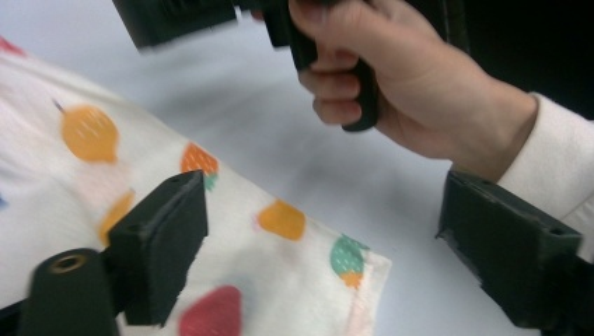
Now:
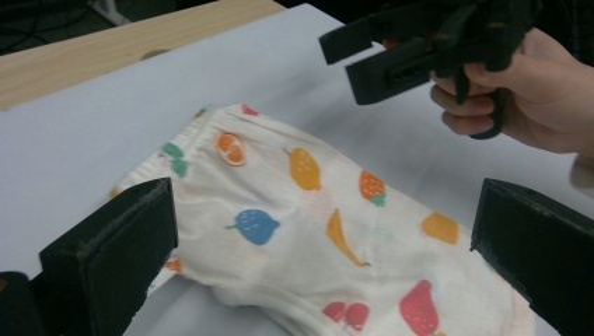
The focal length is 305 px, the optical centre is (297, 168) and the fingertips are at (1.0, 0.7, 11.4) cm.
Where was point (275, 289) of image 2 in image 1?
out of view
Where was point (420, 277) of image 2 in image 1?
[225, 283]
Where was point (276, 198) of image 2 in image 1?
[23, 168]
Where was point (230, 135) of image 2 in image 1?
out of view
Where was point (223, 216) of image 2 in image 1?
out of view
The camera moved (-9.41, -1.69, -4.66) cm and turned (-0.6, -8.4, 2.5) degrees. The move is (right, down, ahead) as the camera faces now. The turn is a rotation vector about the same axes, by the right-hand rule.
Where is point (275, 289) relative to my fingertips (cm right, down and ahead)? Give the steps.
Same point in image 1: out of view, so can't triangulate
Depth ≈ 17.3 cm
Right of the camera = (x - centre x) · depth / focal length = (275 - 297) · 17.3 / 305 = -1.2 cm
Down from the camera = (y - centre y) · depth / focal length = (289 - 168) · 17.3 / 305 = 6.9 cm
Offset = (right, down, depth) - fingertips = (-1.2, 6.9, 17.3) - (1.0, 0.7, 11.4) = (-2.2, 6.2, 5.9) cm
Between the fingers? no
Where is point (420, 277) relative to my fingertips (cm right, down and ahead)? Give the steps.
Same point in image 1: (225, 283)
Lens distortion: small
Corrected for the turn = (225, 283) rotated by (0.6, 8.4, -2.5) degrees = (276, 279)
Shift in x = 276 - 420 = -144 px
Pixels from centre = 276 - 297 = -21 px
Depth = (focal length · move right - pixels from centre · move ahead) / shift = (305 · (-9.41) - (-21) · (-4.66)) / (-144) = (-2870.05 - 97.86) / (-144) = -2967.91 / (-144) = 20.6 cm
Right of the camera ≈ 8.4 cm
Down from the camera ≈ 7.5 cm
Offset = (right, down, depth) - fingertips = (8.4, 7.5, 20.6) - (1.0, 0.7, 11.4) = (7.4, 6.8, 9.2) cm
Between the fingers? no
